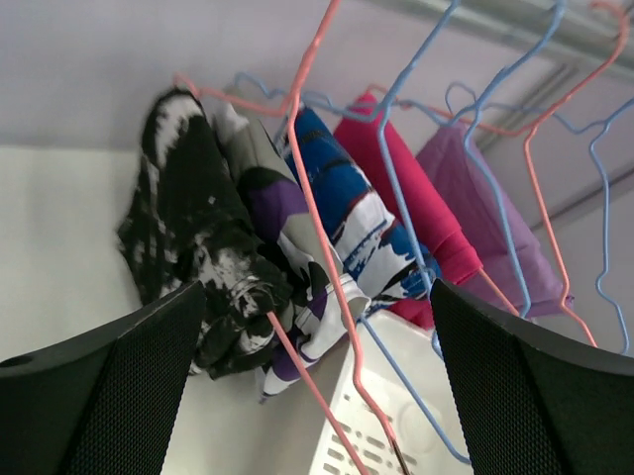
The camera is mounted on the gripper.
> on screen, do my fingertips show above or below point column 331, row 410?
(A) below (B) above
(B) above
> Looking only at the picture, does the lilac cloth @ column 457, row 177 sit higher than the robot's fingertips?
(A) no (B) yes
(B) yes
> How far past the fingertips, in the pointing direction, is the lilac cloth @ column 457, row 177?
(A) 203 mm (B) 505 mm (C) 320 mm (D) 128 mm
(C) 320 mm
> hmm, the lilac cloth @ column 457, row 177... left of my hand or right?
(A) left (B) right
(B) right
